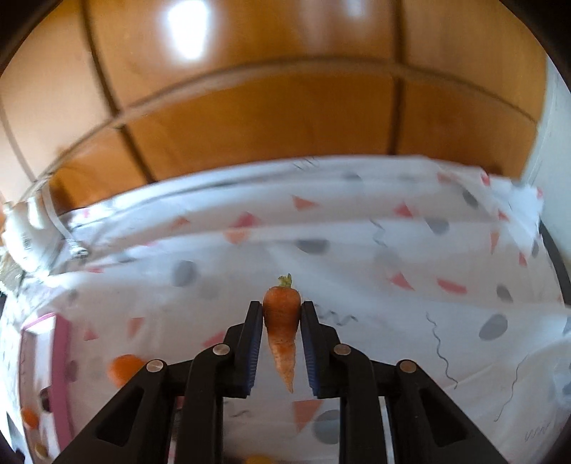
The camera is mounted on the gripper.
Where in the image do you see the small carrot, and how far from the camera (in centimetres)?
(281, 321), 11 cm
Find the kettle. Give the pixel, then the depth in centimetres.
I'd need a view that shows the kettle, and this one doesn't.
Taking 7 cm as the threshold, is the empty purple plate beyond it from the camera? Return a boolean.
I don't see an empty purple plate.
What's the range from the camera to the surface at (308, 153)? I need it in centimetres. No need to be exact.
The surface at (308, 153) is at a depth of 28 cm.
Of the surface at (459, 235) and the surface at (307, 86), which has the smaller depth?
Between the surface at (459, 235) and the surface at (307, 86), the one that comes first in depth is the surface at (459, 235).
